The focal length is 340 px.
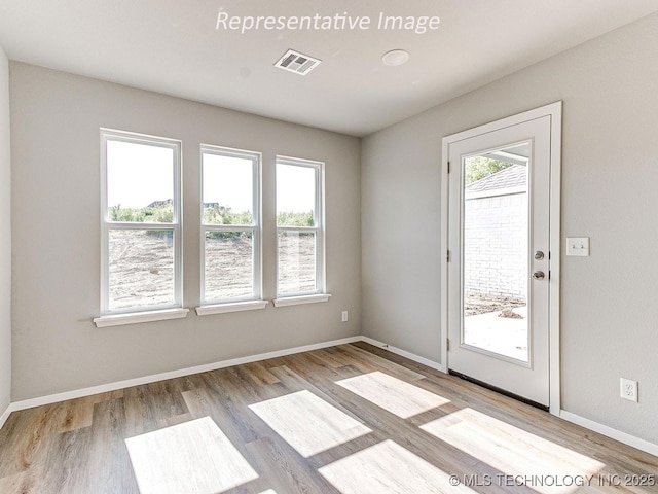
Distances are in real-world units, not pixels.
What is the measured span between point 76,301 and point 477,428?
3.13 meters

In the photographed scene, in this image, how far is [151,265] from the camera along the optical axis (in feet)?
10.1

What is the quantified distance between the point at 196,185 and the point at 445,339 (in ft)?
9.11

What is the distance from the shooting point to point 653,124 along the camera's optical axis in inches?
78.0

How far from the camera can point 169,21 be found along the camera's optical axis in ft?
6.71

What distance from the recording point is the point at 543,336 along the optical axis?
98.4 inches

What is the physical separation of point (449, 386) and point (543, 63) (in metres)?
2.63

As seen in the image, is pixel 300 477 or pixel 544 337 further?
pixel 544 337

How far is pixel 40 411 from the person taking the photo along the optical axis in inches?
97.8

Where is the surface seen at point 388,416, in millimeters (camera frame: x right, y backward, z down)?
(420, -2412, 1202)

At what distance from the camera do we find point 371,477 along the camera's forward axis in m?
1.79

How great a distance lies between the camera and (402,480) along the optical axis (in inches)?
69.7

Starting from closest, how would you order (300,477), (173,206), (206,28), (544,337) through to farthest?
(300,477), (206,28), (544,337), (173,206)

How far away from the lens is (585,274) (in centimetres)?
228

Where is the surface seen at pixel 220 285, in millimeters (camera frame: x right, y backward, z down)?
(-1092, -3416, 388)

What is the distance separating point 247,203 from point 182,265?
909 millimetres

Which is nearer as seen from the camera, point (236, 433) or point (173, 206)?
point (236, 433)

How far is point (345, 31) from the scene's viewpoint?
7.03ft

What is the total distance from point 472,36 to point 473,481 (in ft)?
8.52

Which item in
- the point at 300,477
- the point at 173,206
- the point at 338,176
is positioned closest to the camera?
the point at 300,477

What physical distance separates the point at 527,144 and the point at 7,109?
3.83m

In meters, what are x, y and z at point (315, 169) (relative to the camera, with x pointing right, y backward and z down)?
(-0.17, -4.07, -0.93)

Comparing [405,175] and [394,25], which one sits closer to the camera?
[394,25]
